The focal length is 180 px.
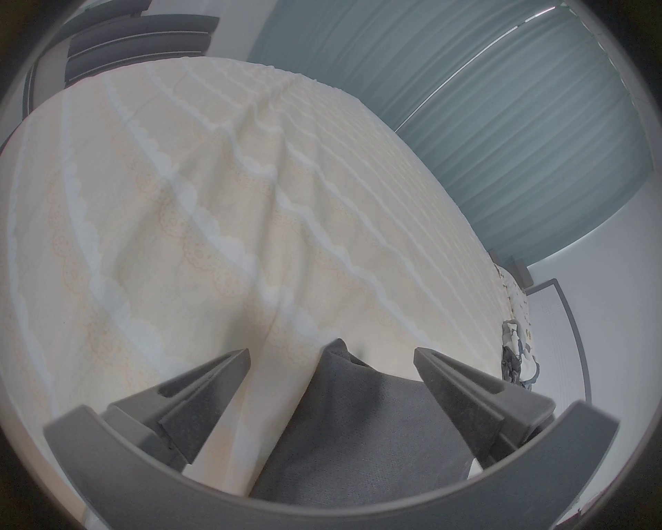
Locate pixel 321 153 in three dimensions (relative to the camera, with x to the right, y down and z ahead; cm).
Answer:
(-1.3, -16.1, 23.3)

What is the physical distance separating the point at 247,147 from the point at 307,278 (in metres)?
0.15

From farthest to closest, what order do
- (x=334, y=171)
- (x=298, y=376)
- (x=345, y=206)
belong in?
(x=334, y=171)
(x=345, y=206)
(x=298, y=376)

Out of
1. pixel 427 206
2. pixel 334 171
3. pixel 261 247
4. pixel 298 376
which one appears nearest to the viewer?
pixel 298 376

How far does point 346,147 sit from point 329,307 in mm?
307

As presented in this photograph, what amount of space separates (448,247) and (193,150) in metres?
0.51

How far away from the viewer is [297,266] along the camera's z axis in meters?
0.13

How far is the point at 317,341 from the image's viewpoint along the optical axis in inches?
4.66

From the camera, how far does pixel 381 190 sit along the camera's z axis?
29.5 cm

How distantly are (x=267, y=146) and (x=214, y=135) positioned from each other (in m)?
0.06

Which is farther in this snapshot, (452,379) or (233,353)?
(233,353)

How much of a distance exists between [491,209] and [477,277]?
1.14 meters

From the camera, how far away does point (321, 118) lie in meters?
0.31

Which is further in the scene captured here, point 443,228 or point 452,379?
point 443,228

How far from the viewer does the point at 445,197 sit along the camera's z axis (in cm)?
78.3

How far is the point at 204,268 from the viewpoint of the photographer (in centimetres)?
9.5

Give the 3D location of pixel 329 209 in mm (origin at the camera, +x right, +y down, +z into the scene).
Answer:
(-1, -59, 187)

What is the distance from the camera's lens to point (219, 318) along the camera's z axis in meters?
0.09

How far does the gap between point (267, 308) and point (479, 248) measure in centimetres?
112.7

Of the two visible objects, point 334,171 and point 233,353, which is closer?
point 233,353

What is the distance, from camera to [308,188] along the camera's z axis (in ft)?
0.59

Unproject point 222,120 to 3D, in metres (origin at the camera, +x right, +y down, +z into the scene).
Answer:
(-0.122, -0.164, 0.148)

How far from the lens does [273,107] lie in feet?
0.74
